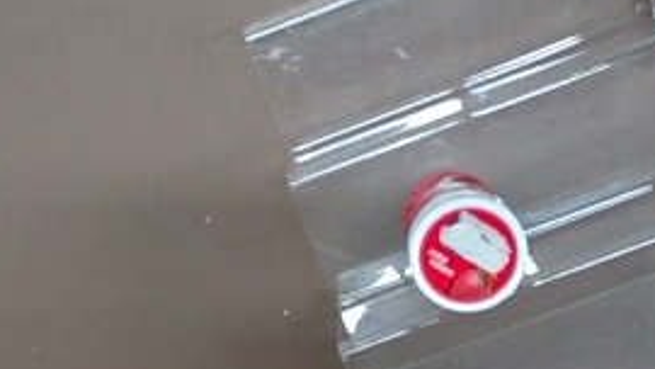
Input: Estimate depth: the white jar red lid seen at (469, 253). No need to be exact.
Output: 41 centimetres
